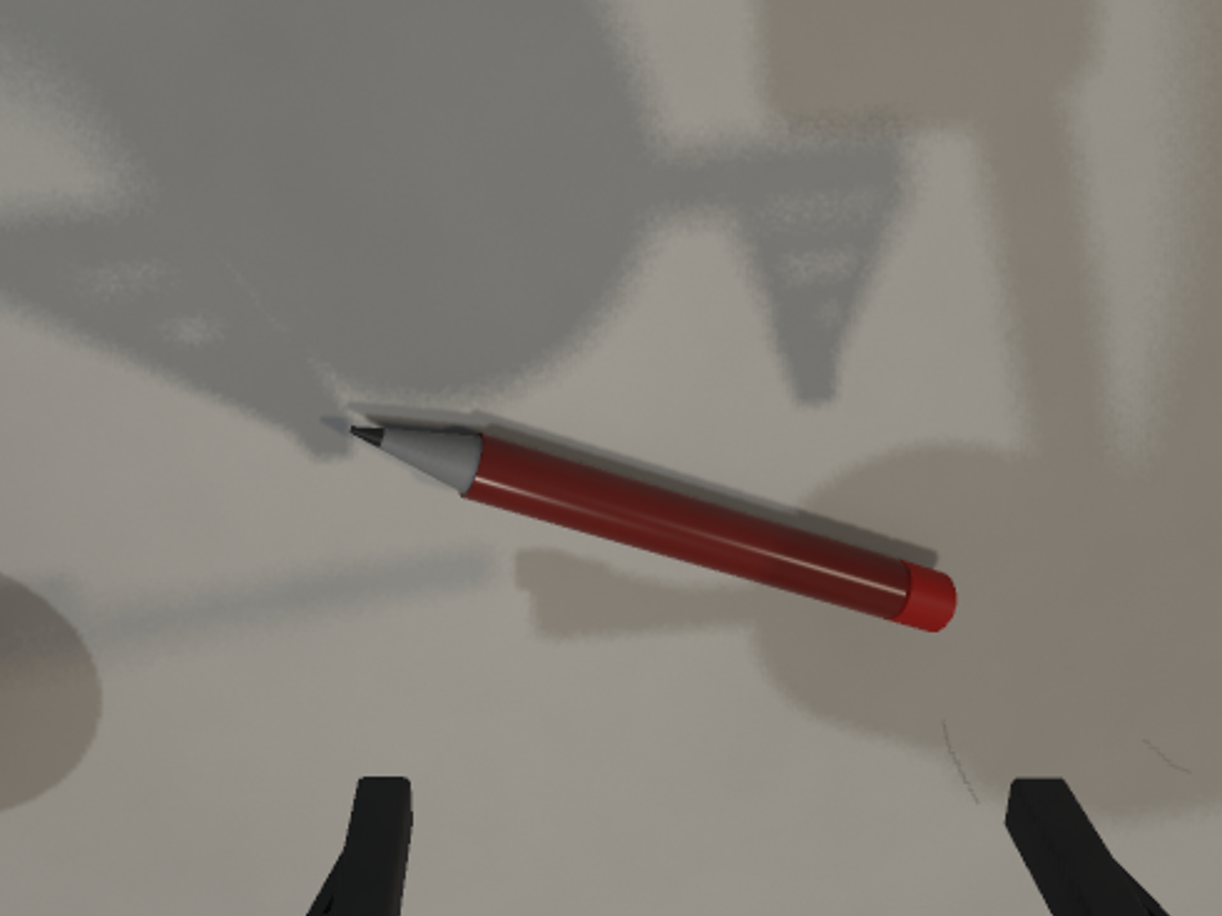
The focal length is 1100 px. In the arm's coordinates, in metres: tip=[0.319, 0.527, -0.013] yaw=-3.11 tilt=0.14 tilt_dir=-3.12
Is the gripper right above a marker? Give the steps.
Marker: at (675, 523)
Spot straight below the gripper: (600, 526)
Error right in the image ≈ 0.011 m
Error up in the image ≈ 0.006 m
Image right, in the arm's axes = (cos(yaw), sin(yaw)) = (cos(-3.11), sin(-3.11)) = (-1.000, -0.032)
Image up, in the arm's axes = (-sin(yaw), cos(yaw)) = (0.032, -1.000)
Move = error right · image right + error up · image up = 0.011 · (-1.000, -0.032) + 0.006 · (0.032, -1.000) = (-0.011, -0.006) m
Target = tip + move = (0.319, 0.527) + (-0.011, -0.006) = (0.308, 0.521) m
Distance to move = √((-0.011)² + (-0.006)²) = 0.013 m
Lined up (within 0.02 m)? 0.013 < 0.02, so yes
